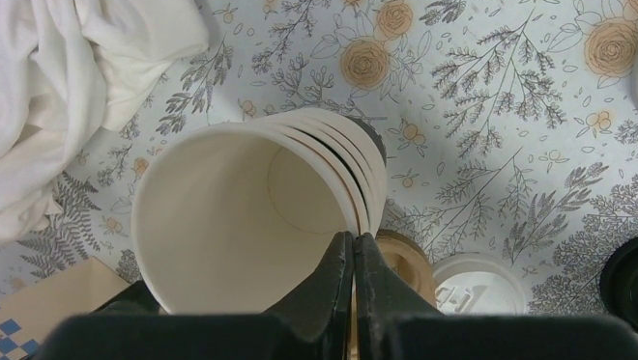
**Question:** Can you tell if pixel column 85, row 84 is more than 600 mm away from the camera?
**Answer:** No.

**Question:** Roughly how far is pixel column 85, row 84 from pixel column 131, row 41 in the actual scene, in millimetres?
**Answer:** 52 mm.

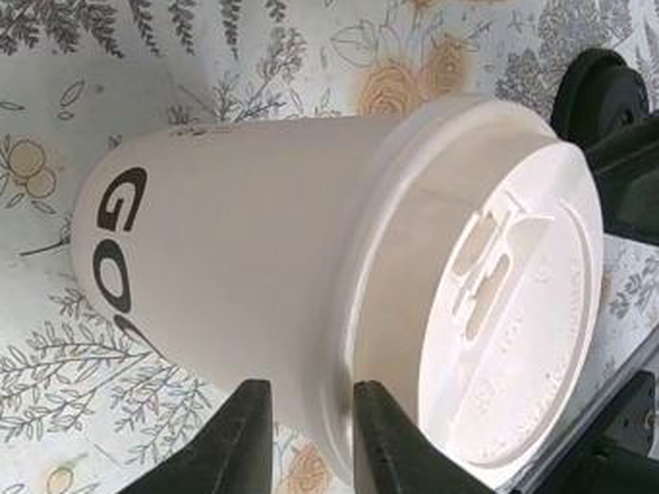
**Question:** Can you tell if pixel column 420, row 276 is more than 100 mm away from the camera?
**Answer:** Yes.

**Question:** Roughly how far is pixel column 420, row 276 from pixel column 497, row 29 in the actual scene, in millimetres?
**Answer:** 258 mm.

